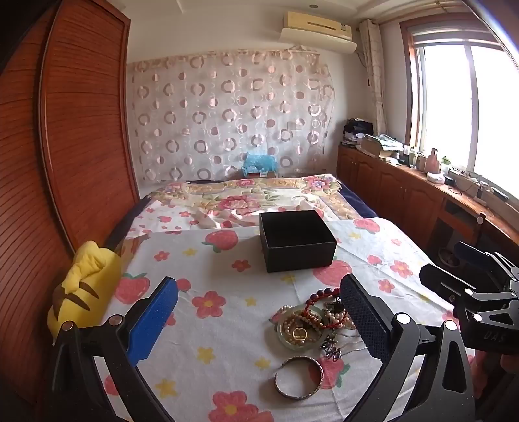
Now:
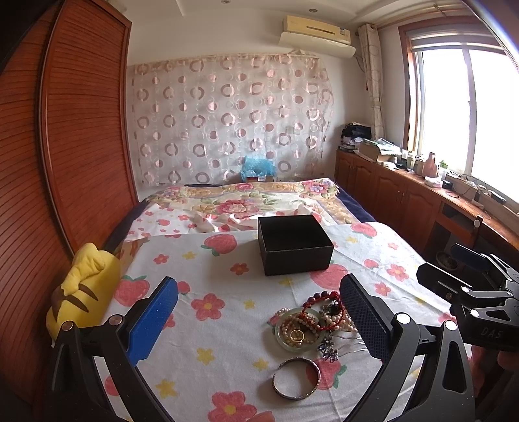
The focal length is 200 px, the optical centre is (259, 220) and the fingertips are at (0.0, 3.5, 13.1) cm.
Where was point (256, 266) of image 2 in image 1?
[257, 262]
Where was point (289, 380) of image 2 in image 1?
[291, 379]
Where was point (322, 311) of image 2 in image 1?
[325, 308]
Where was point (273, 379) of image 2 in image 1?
[275, 379]
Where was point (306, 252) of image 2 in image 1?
[309, 248]
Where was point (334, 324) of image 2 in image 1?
[337, 322]
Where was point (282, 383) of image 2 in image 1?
[284, 383]
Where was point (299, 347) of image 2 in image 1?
[302, 346]
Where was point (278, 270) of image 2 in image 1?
[280, 266]
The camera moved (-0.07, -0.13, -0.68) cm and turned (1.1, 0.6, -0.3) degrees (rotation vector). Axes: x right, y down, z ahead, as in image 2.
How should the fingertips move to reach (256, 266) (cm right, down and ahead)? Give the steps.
Match in image 1: (257, 262)
Lens distortion: small
Without the rotation = (257, 262) rotated by (-1.1, -0.6, 0.3) degrees = (255, 266)
Disparity in x = 255 − 256 = -1 px, too small to triangulate
Depth by eye ≈ 38.6 cm
Right of the camera = (x − centre x) × depth / focal length = (256 − 259) × 38.6 / 200 = -0.6 cm
Down from the camera = (y − centre y) × depth / focal length = (266 − 220) × 38.6 / 200 = 8.9 cm
Offset = (right, down, depth) − fingertips = (-0.6, 8.9, 38.6) − (0.0, 3.5, 13.1) = (-0.6, 5.4, 25.5) cm
Between the fingers? no
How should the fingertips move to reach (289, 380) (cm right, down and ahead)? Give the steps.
Match in image 1: (291, 379)
Lens distortion: too large to triangulate
Depth by eye ≈ 18.6 cm
Right of the camera ≈ 3.7 cm
Down from the camera ≈ 19.7 cm
Offset = (right, down, depth) − fingertips = (3.7, 19.7, 18.6) − (0.0, 3.5, 13.1) = (3.7, 16.2, 5.5) cm
Between the fingers? no
